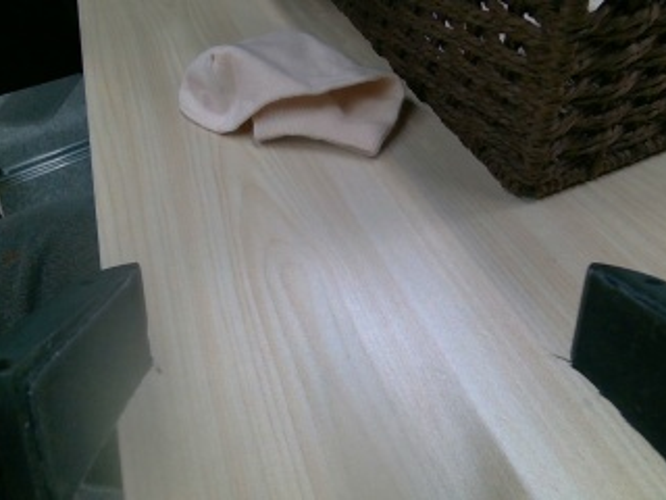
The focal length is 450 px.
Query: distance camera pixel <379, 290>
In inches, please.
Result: 6.5
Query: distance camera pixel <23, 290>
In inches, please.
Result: 10.4
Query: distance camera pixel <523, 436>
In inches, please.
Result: 5.1
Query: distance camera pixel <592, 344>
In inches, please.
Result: 3.5
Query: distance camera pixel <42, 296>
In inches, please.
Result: 10.3
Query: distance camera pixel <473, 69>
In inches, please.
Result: 7.1
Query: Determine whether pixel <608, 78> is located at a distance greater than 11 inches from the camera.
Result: No.
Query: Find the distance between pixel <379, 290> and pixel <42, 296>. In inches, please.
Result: 8.4
